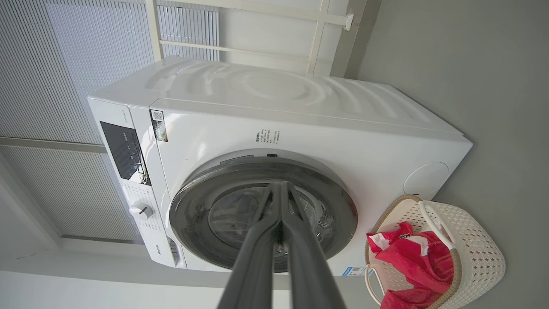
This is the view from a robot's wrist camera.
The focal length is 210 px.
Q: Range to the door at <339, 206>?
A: Approx. 19.5 in
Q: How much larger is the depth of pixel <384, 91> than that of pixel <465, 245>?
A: Approx. 13.5 in
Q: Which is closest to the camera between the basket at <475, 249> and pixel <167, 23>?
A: The basket at <475, 249>
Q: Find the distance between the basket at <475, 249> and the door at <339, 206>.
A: Approx. 10.1 in
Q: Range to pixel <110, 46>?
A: Approx. 48.3 in
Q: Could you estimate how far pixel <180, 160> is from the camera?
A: Approx. 18.9 in
